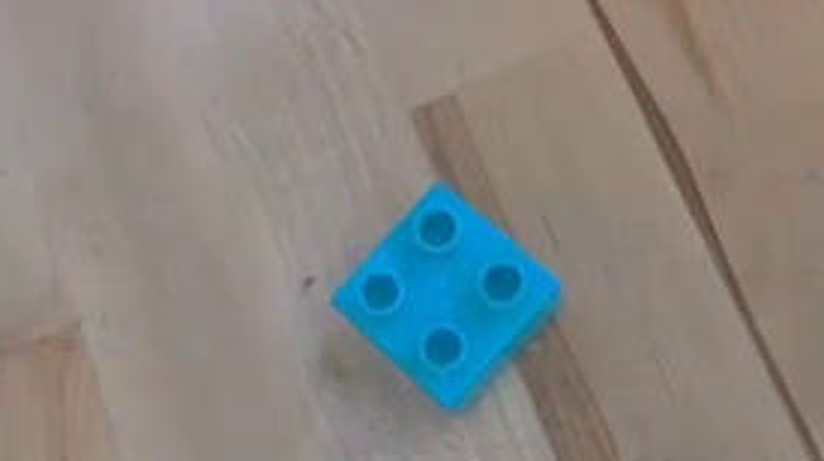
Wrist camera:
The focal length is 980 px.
The real-world width of the blue block is close to 33 millimetres.
